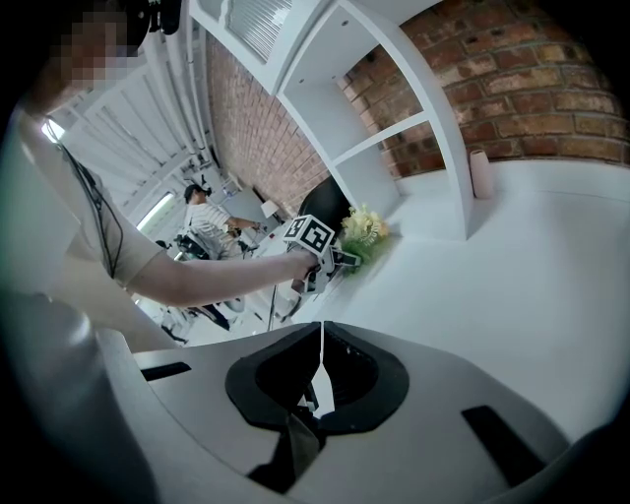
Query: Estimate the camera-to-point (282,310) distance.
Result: Roughly 158.4 centimetres.
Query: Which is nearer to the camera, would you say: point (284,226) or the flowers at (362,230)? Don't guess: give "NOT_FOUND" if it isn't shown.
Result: The flowers at (362,230).
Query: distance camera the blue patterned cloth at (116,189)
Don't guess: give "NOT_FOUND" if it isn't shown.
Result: NOT_FOUND
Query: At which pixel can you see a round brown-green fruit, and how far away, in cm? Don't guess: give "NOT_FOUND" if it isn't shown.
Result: NOT_FOUND
